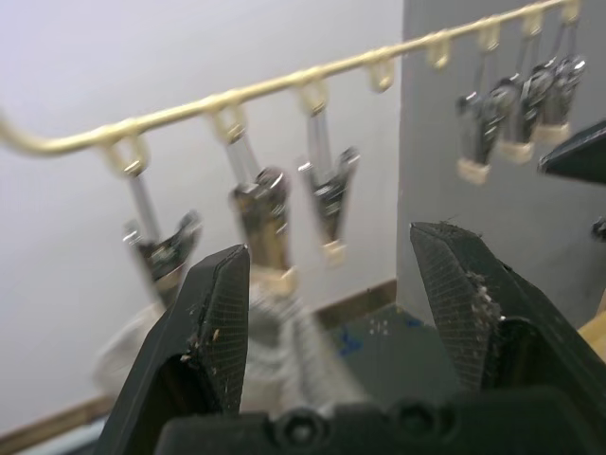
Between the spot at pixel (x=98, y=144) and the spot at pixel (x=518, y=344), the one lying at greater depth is the spot at pixel (x=98, y=144).
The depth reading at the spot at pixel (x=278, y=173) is 178 mm.
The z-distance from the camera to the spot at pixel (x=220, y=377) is 71 mm.
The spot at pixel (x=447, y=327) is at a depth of 84 mm.
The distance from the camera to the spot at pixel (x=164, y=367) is 63 mm.
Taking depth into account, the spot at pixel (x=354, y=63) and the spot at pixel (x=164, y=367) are 180 mm apart.
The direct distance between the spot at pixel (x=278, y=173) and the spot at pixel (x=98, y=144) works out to 75 mm.
